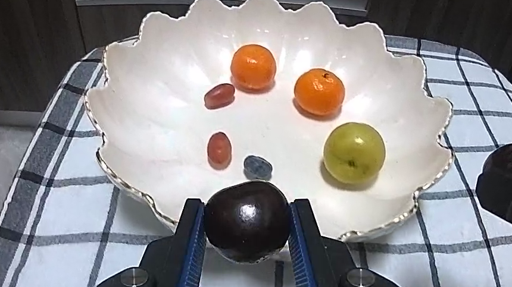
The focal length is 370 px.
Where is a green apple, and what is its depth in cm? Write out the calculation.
Pixel: (355, 151)
Edges: (354, 122), (354, 184)
Apparent span = 184 - 122 = 62 px
Real span ~ 4.6 cm
Depth = focal length * real span / apparent span = 370 * 4.6 / 62 = 27.5 cm
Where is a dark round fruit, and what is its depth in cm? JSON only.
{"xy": [249, 215], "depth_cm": 10.7}
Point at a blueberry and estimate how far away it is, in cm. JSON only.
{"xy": [255, 167], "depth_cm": 27.0}
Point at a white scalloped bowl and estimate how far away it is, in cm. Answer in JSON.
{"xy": [153, 119], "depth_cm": 30.7}
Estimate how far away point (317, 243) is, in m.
0.091
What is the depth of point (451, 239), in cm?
24.9
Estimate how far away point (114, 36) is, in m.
0.723
